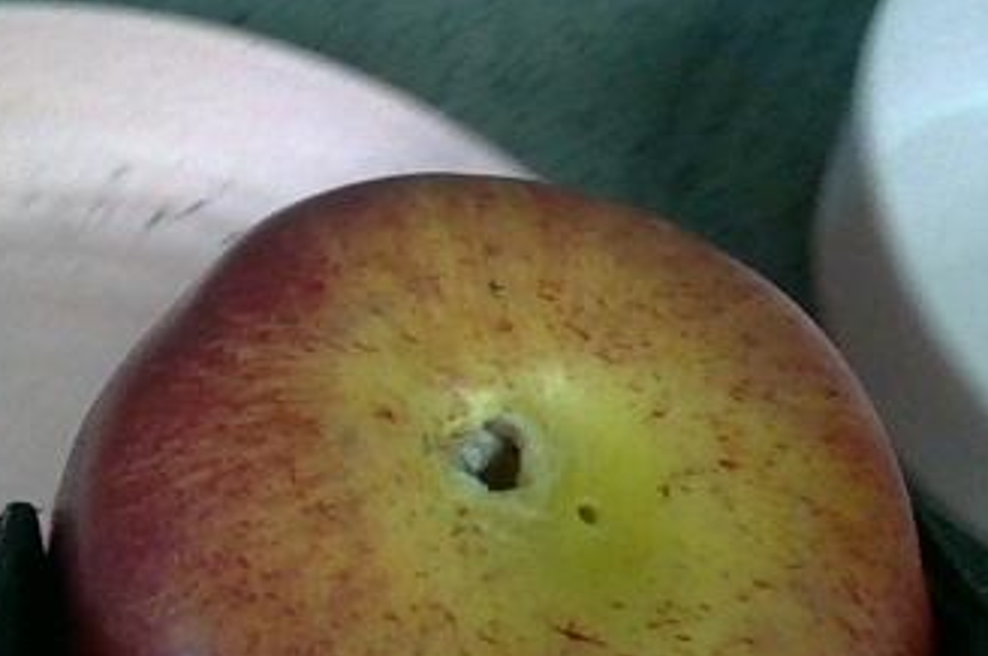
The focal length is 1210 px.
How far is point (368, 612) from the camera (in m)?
0.076
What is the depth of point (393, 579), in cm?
7.8
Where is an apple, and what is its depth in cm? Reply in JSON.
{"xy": [495, 618], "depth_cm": 7.7}
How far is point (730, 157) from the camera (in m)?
0.212
